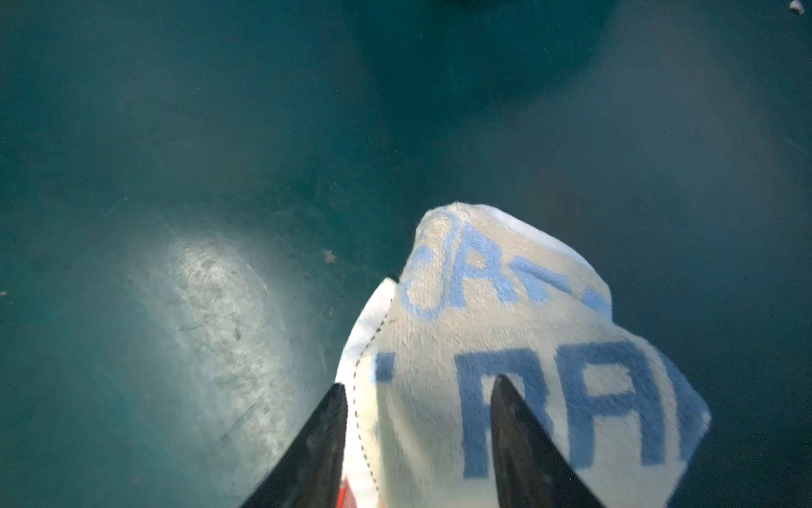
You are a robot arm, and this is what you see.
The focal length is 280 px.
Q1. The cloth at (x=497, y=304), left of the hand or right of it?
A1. Right.

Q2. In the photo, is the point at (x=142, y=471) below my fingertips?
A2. Yes.

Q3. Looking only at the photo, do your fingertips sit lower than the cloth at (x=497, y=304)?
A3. Yes.

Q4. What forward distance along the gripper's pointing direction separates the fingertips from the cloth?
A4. 46 millimetres.

